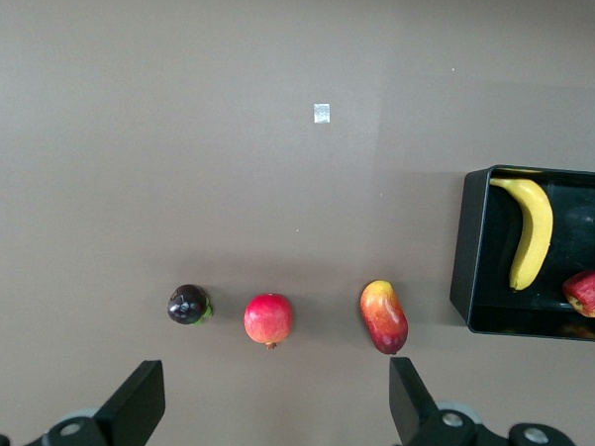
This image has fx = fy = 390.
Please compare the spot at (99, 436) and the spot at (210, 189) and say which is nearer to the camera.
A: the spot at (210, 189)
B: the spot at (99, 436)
B: the spot at (99, 436)

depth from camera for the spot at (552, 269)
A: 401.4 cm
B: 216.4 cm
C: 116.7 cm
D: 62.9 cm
D: 62.9 cm

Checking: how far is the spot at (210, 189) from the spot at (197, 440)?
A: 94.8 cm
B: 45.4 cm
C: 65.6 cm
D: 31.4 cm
B: 45.4 cm

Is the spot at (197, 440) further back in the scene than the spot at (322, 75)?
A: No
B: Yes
B: Yes

